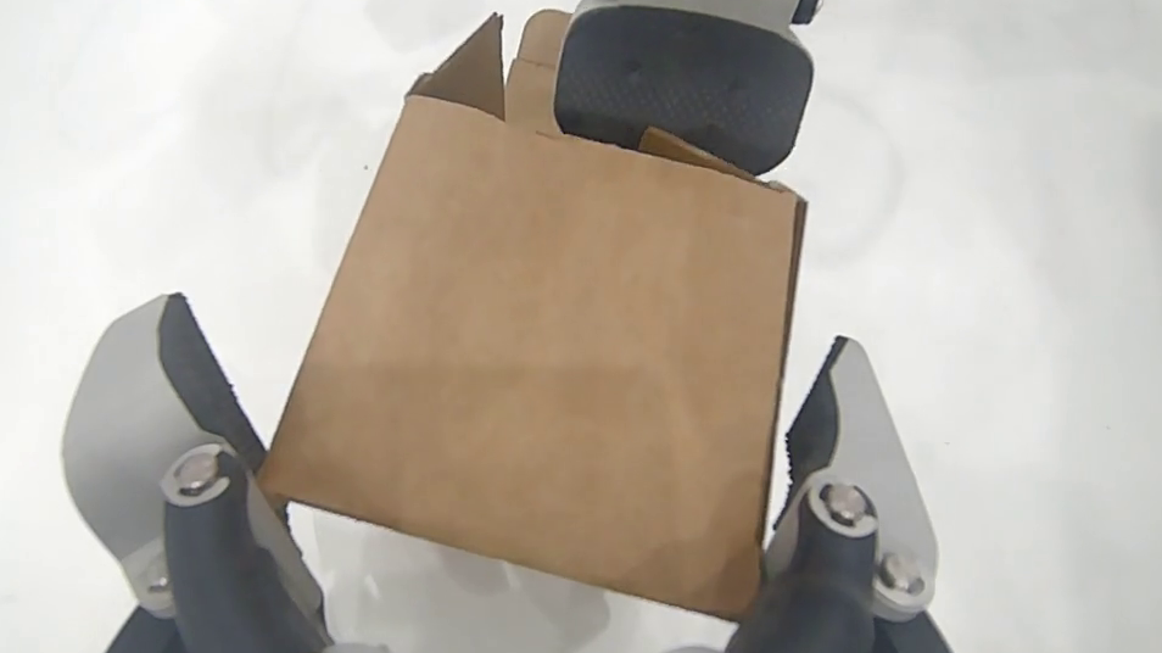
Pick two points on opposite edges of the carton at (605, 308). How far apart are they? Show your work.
Real size ≈ 8.0 cm
Edges: (351, 238), (783, 357)
Size in pixels = √((783 − 351)² + (357 − 238)²) = 448 px
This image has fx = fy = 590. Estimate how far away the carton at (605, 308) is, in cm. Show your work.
Distance = focal length × real size / size in pixels = 590 × 8.0 / 448 = 10.5 cm
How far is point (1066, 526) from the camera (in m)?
0.17
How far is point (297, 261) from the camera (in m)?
0.19
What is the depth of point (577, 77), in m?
0.14
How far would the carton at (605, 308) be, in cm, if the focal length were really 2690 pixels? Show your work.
Distance = focal length × real size / size in pixels = 2690 × 8.0 / 448 = 48.0 cm
